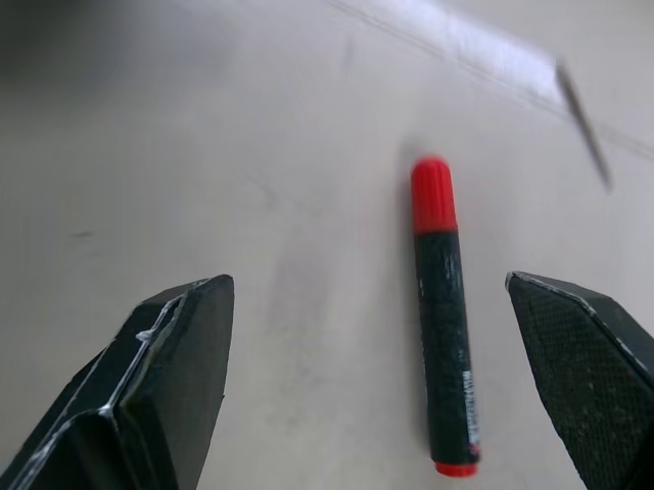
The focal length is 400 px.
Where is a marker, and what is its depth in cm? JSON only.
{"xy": [447, 320], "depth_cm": 14.8}
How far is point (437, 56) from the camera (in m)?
0.186
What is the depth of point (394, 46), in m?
0.182
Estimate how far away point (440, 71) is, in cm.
18.5
